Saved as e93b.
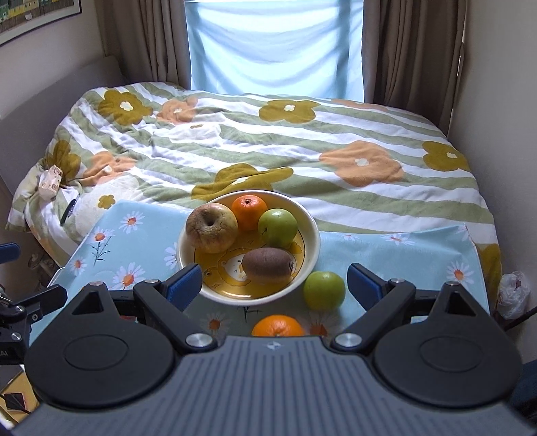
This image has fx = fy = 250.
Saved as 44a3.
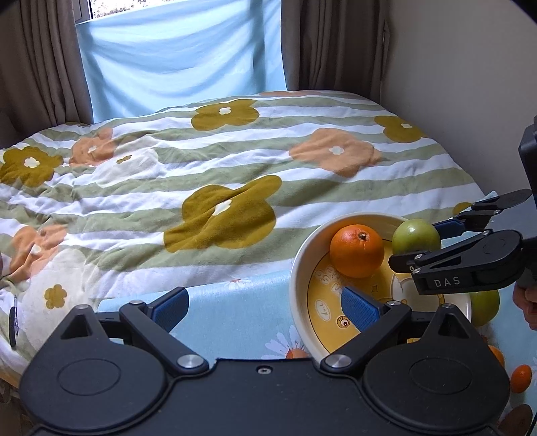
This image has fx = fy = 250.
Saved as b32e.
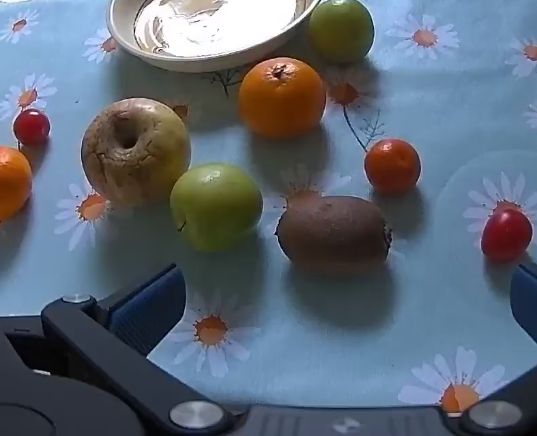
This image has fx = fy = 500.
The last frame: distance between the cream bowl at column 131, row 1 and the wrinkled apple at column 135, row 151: 225 mm.
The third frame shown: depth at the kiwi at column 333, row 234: 288 mm.
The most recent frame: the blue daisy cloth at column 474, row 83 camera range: 371 mm.
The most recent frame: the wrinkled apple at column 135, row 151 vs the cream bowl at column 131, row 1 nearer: The wrinkled apple.
